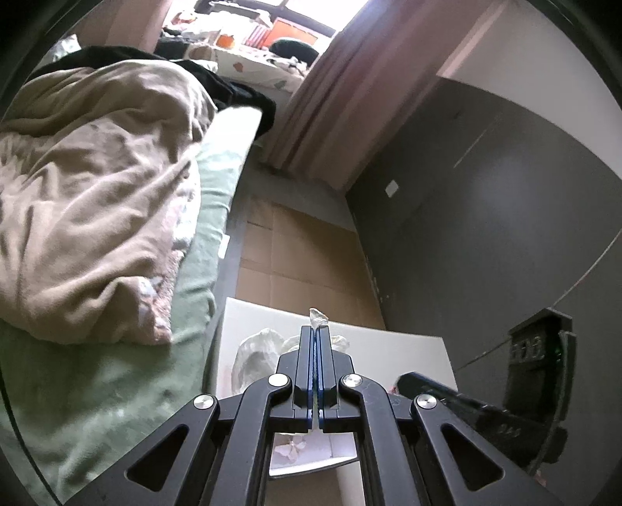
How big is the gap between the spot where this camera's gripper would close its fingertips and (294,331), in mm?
179

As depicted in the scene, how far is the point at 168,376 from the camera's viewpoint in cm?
19.2

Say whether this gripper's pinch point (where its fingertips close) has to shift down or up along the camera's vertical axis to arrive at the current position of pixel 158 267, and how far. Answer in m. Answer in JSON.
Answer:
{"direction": "up", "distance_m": 0.038}

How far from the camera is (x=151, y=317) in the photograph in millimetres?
192

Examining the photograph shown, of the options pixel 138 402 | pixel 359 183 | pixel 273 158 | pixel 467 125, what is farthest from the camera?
pixel 359 183

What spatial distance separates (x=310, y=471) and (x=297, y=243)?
1044mm

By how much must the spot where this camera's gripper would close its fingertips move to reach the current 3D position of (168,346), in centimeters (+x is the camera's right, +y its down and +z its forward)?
(-15.1, 4.5, 7.9)

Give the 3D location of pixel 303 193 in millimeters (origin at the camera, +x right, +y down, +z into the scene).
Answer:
(-57, -492, 1480)

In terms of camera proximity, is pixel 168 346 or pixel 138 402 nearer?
pixel 138 402

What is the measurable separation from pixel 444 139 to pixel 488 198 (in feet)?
1.505

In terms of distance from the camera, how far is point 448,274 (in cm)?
84.2

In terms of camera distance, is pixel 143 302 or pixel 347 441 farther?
pixel 347 441

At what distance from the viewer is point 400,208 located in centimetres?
117.9

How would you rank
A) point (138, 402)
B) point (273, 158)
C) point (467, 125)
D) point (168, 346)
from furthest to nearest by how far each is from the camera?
point (273, 158), point (467, 125), point (168, 346), point (138, 402)

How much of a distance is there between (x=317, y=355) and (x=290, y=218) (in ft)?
3.932

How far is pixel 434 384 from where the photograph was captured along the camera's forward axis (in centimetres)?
14.0

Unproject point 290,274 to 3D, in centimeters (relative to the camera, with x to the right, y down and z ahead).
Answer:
(-9.1, 1.5, 100.1)

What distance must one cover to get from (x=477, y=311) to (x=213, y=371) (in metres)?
0.822

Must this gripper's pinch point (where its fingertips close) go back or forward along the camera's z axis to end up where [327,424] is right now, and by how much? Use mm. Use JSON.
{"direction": "back", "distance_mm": 63}

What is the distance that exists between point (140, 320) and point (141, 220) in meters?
0.135

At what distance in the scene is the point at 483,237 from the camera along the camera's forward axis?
72.4cm

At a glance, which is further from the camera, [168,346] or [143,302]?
[168,346]

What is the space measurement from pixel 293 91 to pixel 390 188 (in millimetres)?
844

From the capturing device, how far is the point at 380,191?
4.527 ft

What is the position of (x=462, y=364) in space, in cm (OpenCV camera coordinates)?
(52.6, 33.1, 67.5)

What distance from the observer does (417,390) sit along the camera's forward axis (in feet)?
0.469

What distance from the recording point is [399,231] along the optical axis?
3.802 feet
